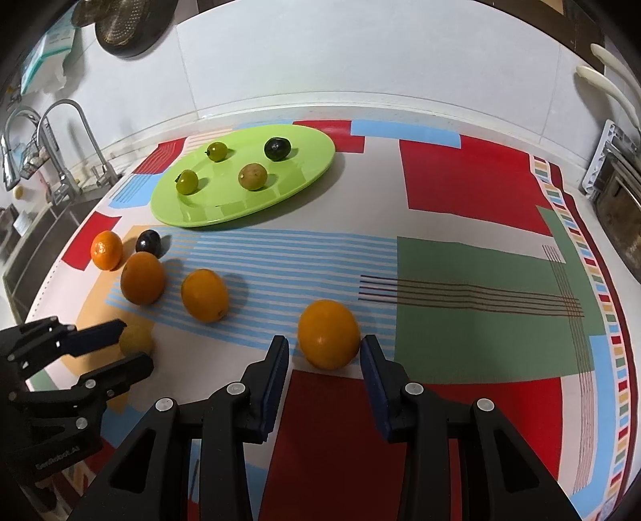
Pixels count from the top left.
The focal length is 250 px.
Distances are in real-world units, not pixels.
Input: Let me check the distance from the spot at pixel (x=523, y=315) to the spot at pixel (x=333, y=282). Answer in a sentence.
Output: As the crow flies, the spot at pixel (x=523, y=315) to the spot at pixel (x=333, y=282) is 14.1 centimeters.
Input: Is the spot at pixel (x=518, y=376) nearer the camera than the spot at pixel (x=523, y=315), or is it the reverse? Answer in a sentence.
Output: Out of the spot at pixel (x=518, y=376) and the spot at pixel (x=523, y=315), closest to the camera is the spot at pixel (x=518, y=376).
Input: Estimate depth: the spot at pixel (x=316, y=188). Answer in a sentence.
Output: The spot at pixel (x=316, y=188) lies at roughly 22.5 centimeters from the camera.
